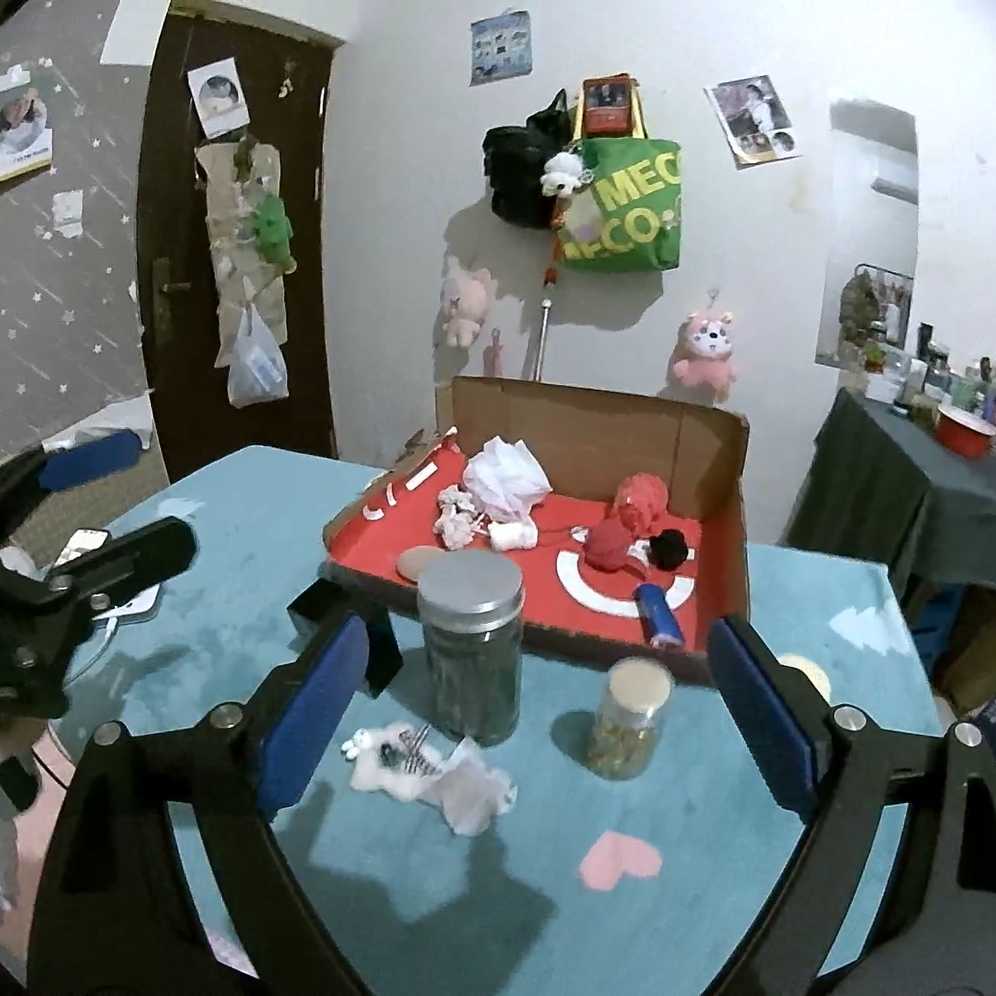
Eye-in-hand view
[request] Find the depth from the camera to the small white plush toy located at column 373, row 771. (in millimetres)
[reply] 241 mm.
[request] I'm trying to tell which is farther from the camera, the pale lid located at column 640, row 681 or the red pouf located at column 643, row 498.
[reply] The red pouf.
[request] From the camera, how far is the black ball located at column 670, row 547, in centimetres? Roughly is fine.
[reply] 45 cm.
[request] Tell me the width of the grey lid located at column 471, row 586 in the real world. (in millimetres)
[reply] 53 mm.
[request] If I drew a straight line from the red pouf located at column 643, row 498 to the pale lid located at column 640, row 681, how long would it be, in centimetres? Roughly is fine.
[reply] 27 cm.
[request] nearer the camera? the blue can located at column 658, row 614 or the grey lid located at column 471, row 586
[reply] The grey lid.
